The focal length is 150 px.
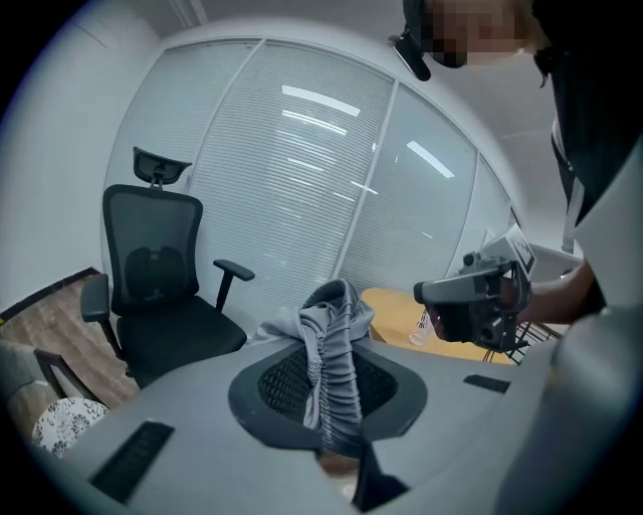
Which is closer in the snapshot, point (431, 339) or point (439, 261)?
point (431, 339)

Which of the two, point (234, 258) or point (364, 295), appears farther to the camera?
point (234, 258)

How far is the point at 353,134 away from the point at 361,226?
62.1 centimetres

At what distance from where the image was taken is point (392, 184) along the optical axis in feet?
3.045

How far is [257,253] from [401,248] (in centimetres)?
102.5

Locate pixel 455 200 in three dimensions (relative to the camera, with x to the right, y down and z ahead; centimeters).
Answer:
(117.7, -52.0, 102.6)

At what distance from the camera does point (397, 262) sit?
3.586 ft

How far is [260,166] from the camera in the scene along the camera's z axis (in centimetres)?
80.1

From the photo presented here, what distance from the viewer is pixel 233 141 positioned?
726 millimetres

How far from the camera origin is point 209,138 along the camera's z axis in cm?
68.6

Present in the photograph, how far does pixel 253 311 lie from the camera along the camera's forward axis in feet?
3.447

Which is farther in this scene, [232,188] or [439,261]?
[439,261]

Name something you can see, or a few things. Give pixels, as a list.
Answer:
- bunched elastic band (338, 352)

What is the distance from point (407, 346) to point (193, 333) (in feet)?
2.798

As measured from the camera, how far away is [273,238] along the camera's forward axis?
93.5cm

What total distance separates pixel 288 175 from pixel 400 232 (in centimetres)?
85.7

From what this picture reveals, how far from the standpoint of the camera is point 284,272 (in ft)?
3.297

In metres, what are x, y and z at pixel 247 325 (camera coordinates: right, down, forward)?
(-0.577, 0.515, 1.075)
